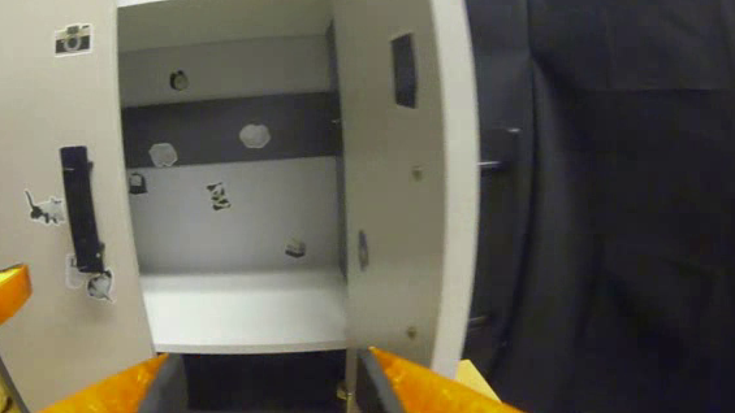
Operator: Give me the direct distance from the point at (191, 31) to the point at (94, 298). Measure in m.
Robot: roughly 0.444 m
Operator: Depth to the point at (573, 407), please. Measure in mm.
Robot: roughly 992 mm
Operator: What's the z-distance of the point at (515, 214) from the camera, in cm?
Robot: roughly 112.8 cm
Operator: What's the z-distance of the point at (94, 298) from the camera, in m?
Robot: roughly 0.397 m
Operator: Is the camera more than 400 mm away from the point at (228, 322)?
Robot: yes
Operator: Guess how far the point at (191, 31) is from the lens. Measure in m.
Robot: roughly 0.520 m
